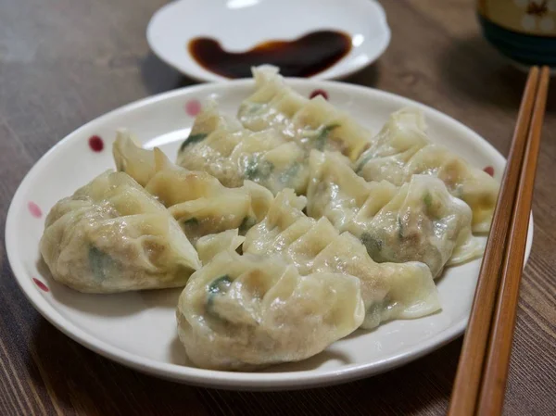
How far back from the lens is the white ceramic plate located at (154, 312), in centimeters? 35.9 cm
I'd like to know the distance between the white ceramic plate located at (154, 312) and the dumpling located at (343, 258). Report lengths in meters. 0.077 m
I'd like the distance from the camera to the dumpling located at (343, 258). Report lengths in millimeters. 356 mm
